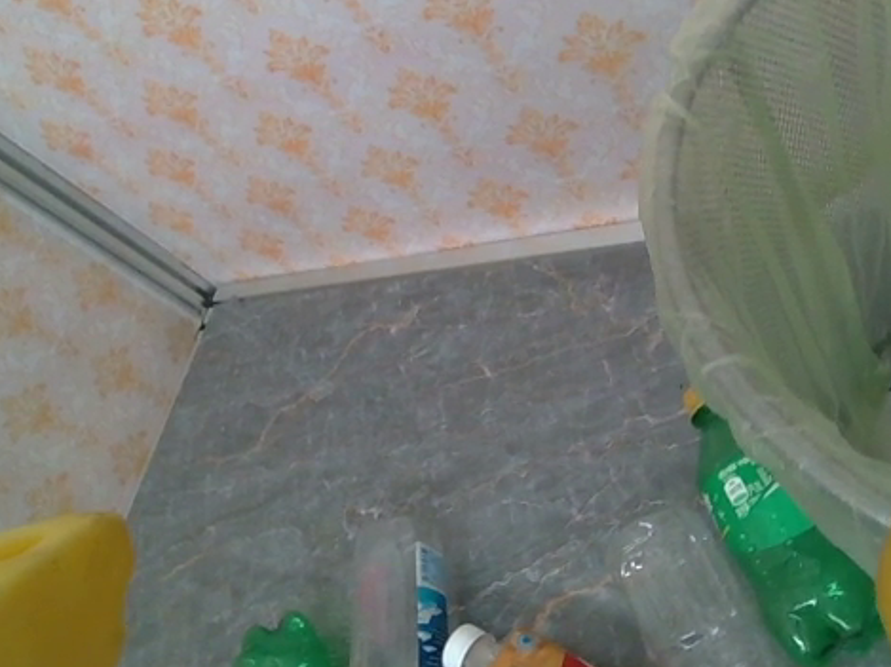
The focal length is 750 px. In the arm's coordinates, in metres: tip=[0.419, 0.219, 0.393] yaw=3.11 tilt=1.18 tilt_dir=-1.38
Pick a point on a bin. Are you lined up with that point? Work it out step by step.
Bin: at (726, 259)
Going straight down, the gripper lands: below the picture
Error right in the picture ≈ 0.017 m
Error up in the picture ≈ 0.138 m
Picture right, in the arm's axes = (cos(yaw), sin(yaw)) = (cos(3.11), sin(3.11)) = (-1.000, 0.032)
Picture up, in the arm's axes = (-sin(yaw), cos(yaw)) = (-0.032, -1.000)
Move = error right · picture right + error up · picture up = 0.017 · (-1.000, 0.032) + 0.138 · (-0.032, -1.000) = (-0.021, -0.137) m
Target = tip + move = (0.419, 0.219) + (-0.021, -0.137) = (0.398, 0.082) m
Distance to move = √((-0.021)² + (-0.137)²) = 0.139 m
Lined up (within 0.02 m)? 0.139 ≥ 0.02, so no
